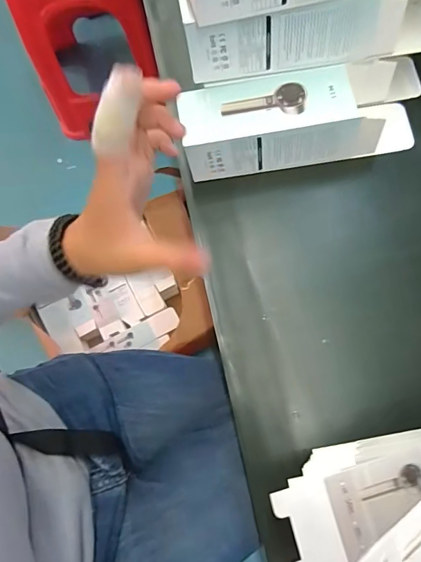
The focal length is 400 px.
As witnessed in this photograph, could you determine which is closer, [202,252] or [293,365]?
[202,252]

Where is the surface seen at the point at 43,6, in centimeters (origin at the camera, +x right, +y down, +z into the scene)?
(-36.9, -63.6, 99.7)

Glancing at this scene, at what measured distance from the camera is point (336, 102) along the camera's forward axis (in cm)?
39.9

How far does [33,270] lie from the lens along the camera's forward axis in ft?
1.035

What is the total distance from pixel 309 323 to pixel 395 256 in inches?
4.36

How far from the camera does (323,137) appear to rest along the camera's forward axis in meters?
0.361

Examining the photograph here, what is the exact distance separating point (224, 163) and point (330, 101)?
13.2cm

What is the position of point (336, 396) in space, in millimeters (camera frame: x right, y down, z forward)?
(114, 101, 331)

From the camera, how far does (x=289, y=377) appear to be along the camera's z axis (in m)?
0.346

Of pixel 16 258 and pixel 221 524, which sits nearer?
pixel 16 258

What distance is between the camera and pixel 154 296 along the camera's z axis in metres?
1.087

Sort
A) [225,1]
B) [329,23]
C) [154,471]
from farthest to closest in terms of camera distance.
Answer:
1. [154,471]
2. [329,23]
3. [225,1]

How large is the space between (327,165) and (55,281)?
279 mm

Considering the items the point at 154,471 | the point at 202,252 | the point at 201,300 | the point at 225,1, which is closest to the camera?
the point at 202,252

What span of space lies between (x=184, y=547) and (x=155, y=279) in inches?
29.51

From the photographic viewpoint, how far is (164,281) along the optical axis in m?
1.091

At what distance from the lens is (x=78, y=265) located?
0.299m

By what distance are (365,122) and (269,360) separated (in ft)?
0.764

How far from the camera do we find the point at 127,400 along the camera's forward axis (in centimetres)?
47.9

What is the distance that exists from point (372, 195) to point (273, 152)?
111mm

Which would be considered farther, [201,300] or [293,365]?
[201,300]

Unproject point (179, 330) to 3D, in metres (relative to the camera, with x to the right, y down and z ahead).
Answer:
(-0.063, 0.127, 1.030)

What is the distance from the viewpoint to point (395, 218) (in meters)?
0.376
